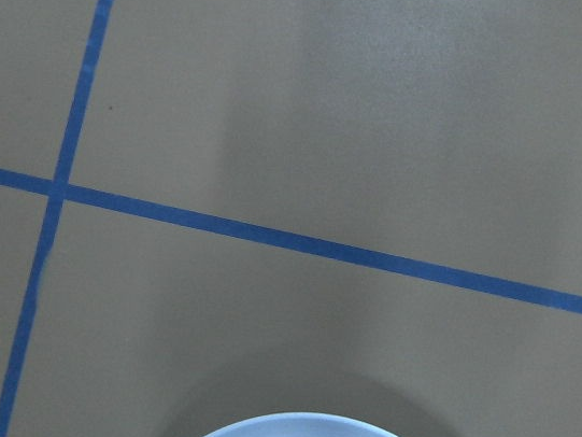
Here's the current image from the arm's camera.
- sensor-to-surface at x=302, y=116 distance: 0.301 meters
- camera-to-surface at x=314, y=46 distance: 0.301 meters
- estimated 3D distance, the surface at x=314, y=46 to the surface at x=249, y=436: 0.230 meters
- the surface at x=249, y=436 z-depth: 0.279 meters
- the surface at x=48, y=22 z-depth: 0.320 meters
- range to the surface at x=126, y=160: 0.312 meters
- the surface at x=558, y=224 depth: 0.284 meters
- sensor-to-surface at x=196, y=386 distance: 0.306 meters
